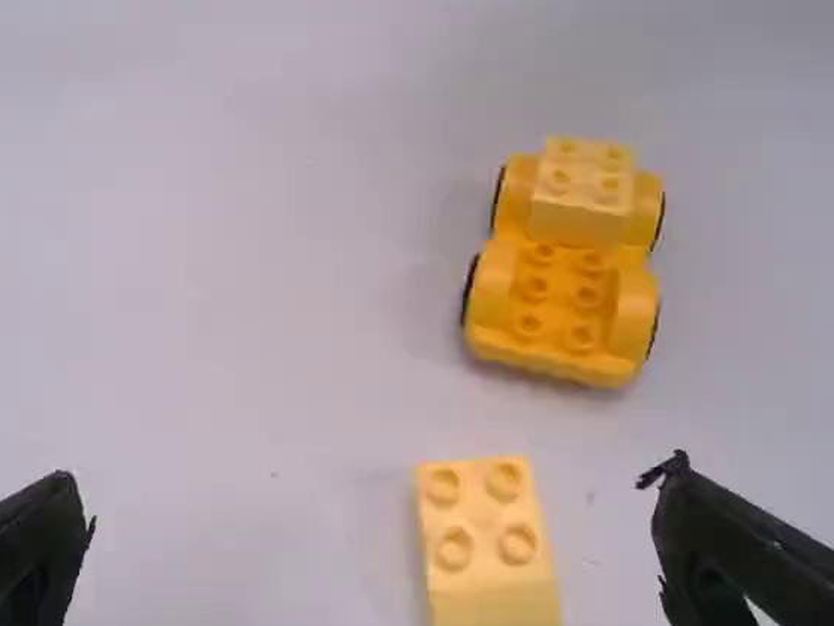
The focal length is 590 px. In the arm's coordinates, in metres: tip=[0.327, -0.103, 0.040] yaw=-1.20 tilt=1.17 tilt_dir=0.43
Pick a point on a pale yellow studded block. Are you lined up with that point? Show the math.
Pale yellow studded block: at (490, 568)
Spot straight below the gripper: (410, 617)
Gap right in the image: about 0.021 m
Gap up in the image: about 0.006 m
Image right, in the arm's axes = (cos(yaw), sin(yaw)) = (cos(-1.20), sin(-1.20)) = (0.362, -0.932)
Image up, in the arm's axes = (-sin(yaw), cos(yaw)) = (0.932, 0.362)
Move = gap right * image right + gap up * image up = 0.021 * (0.362, -0.932) + 0.006 * (0.932, 0.362) = (0.013, -0.017) m
New position = tip + move = (0.327, -0.103) + (0.013, -0.017) = (0.340, -0.120) m
Length of the move = sqrt(0.013^2 + (-0.017)^2) = 0.021 m
Lined up (within 0.02 m)? 0.021 >= 0.02, so no
